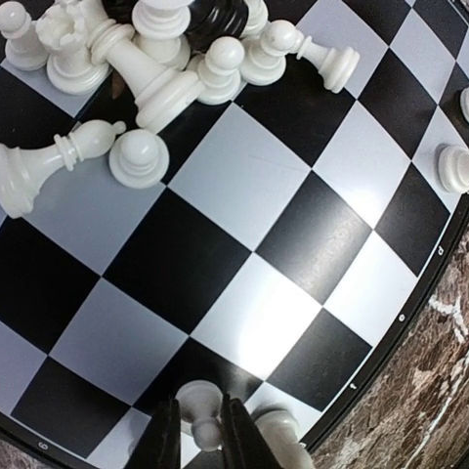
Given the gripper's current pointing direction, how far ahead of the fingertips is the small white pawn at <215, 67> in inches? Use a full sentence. The fingertips would come level with the small white pawn at <215, 67> after a forward move of 0.8 inches.
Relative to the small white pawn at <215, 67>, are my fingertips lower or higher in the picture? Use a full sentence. In the picture, the fingertips appear lower than the small white pawn at <215, 67>.
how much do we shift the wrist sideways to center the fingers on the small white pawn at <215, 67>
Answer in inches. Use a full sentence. Lining my fingers up with the small white pawn at <215, 67> takes a sideways move of 0.1 inches to the right.
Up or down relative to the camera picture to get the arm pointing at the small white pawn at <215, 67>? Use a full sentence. In my own camera frame, to point at the small white pawn at <215, 67> I have to go up.
